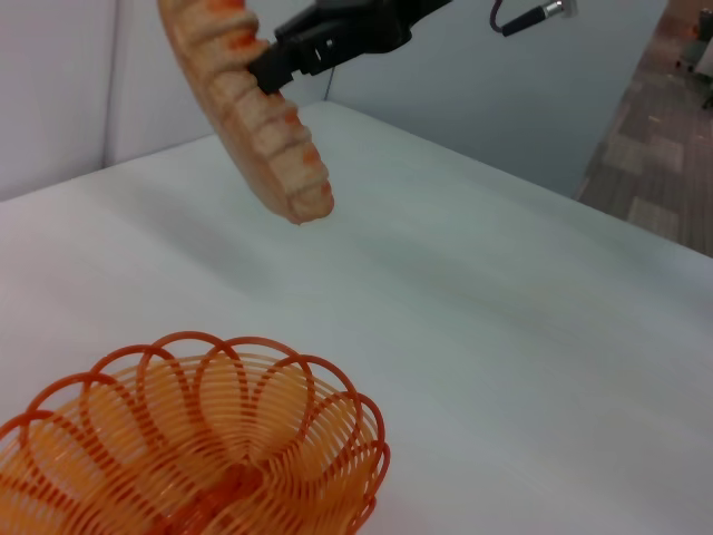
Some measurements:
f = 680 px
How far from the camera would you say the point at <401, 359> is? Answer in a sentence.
By my estimate, the point at <401, 359> is 17.1 in from the camera.
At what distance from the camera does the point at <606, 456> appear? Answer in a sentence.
The camera is separated from the point at <606, 456> by 16.1 in.
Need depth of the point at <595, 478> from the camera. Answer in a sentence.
In camera coordinates, the point at <595, 478> has a depth of 15.3 in.
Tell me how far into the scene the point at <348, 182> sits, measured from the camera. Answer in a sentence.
The image puts the point at <348, 182> at a depth of 26.1 in.
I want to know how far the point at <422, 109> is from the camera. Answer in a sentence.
From the lens, the point at <422, 109> is about 33.2 in away.
